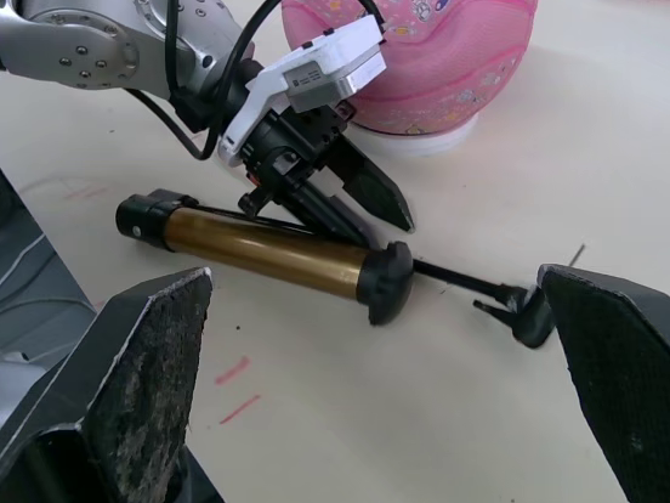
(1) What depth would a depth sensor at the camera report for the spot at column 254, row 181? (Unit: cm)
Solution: 27.9 cm.
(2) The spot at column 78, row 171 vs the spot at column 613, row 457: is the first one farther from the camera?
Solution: Yep.
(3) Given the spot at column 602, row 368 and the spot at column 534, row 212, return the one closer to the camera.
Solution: The spot at column 602, row 368.
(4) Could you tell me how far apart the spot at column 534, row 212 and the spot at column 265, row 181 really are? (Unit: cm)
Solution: 16.8 cm.
